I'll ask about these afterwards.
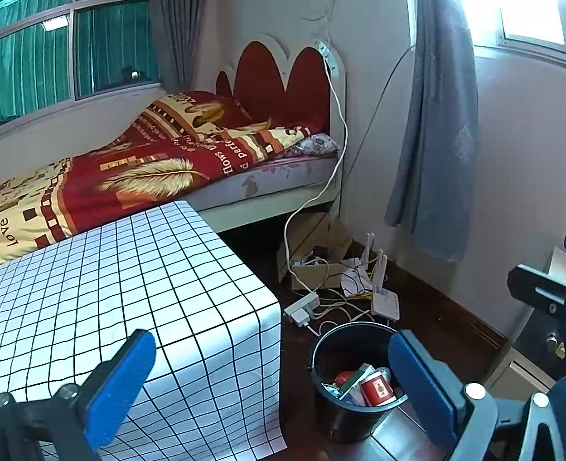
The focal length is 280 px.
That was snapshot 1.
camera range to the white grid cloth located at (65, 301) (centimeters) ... 38.0
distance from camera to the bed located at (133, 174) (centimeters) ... 76.6
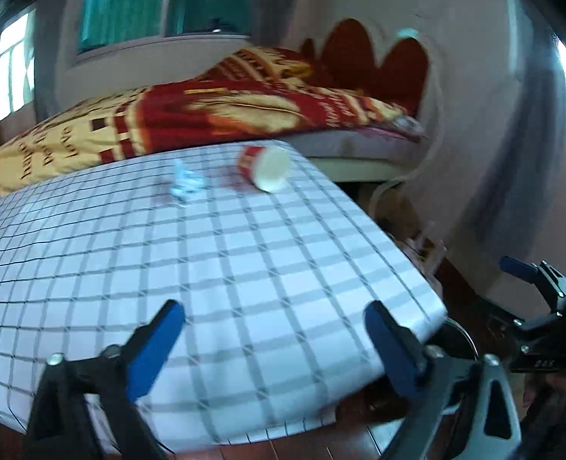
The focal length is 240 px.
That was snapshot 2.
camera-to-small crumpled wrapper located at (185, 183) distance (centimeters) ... 31.9
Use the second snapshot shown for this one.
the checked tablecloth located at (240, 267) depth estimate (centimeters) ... 23.8
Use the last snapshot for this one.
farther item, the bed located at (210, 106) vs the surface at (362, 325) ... bed located at (210, 106)
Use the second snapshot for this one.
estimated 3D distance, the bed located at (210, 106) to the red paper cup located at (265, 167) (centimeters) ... 33.5
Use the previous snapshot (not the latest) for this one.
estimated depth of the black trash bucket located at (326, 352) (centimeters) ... 59.6
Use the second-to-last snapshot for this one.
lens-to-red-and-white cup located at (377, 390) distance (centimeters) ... 46.8
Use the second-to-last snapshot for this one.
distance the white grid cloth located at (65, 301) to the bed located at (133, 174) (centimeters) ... 49.6
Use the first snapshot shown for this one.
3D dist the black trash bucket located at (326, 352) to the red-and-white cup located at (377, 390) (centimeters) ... 16.1
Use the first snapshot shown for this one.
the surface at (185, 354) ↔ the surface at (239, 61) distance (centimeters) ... 186.6
